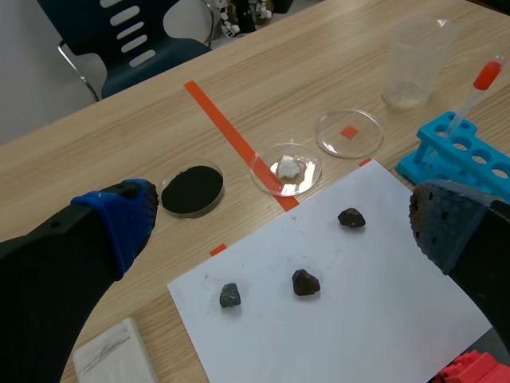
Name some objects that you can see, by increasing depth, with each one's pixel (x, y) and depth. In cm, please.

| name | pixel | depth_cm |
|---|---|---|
| red plastic part | [492, 69] | 25.2 |
| test tube | [491, 69] | 25.3 |
| blue test tube rack | [462, 157] | 30.2 |
| dark brown rock | [229, 297] | 30.4 |
| dark brown rock | [304, 283] | 30.6 |
| white paper sheet | [338, 286] | 31.8 |
| dark brown rock | [351, 218] | 34.1 |
| clear plastic cup | [419, 48] | 37.5 |
| white chunk | [288, 167] | 39.9 |
| black powder | [194, 189] | 40.8 |
| clear petri dish | [266, 166] | 42.1 |
| clear petri dish | [349, 133] | 43.7 |
| dark blue chair | [130, 37] | 109.6 |

